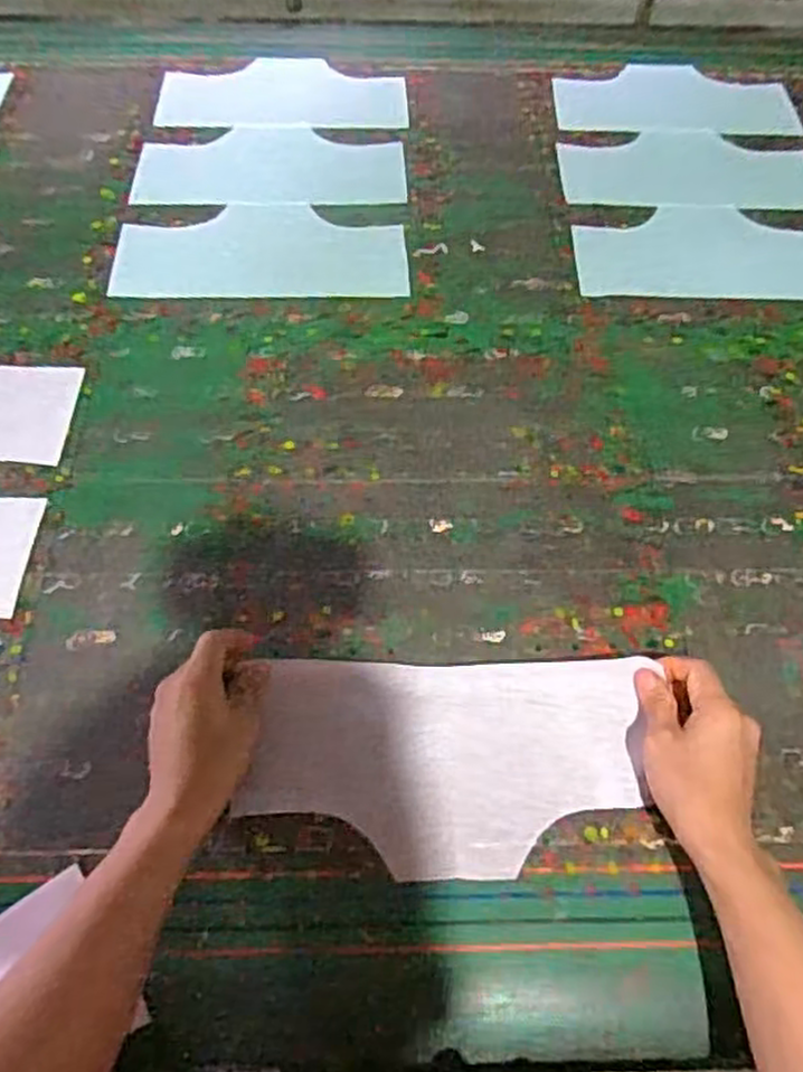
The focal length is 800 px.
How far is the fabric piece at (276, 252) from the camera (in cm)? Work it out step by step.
Edge pixels: (116, 252), (406, 252)
Physical size: about 31.2 cm
Size in the image = 406 - 116 = 290 px
Distance = focal length * physical size / size in the image = 800 * 31.2 / 290 = 86.1 cm
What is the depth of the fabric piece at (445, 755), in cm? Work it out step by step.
Edge pixels: (231, 803), (645, 800)
Physical size: about 29.1 cm
Size in the image = sqrt((645 - 231)^2 + (803 - 800)^2) = 414 px
Distance = focal length * physical size / size in the image = 800 * 29.1 / 414 = 56.2 cm
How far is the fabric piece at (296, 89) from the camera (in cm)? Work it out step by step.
Edge pixels: (158, 96), (408, 97)
Physical size: about 31.6 cm
Size in the image = sqrt((408 - 158)^2 + (97 - 96)^2) = 250 px
Distance = focal length * physical size / size in the image = 800 * 31.6 / 250 = 101.1 cm
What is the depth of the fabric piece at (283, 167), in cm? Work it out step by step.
Edge pixels: (135, 168), (405, 168)
Physical size: about 31.4 cm
Size in the image = 405 - 135 = 270 px
Distance = focal length * physical size / size in the image = 800 * 31.4 / 270 = 93.0 cm
